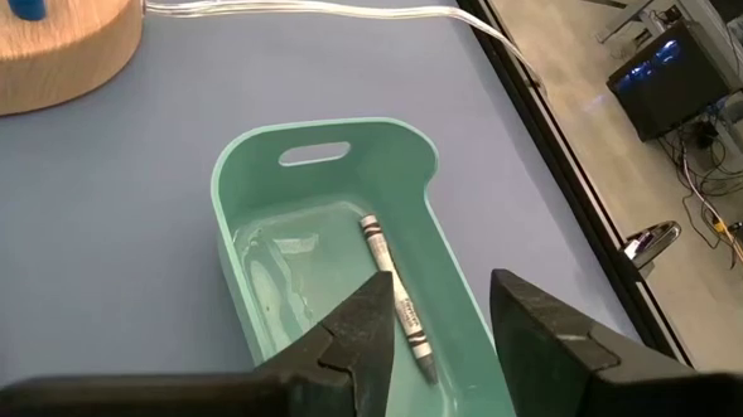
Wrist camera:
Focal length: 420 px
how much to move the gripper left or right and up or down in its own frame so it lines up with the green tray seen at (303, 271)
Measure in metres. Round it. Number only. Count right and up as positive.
[-0.06, -0.04]
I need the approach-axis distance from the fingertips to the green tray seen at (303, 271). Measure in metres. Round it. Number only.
0.08
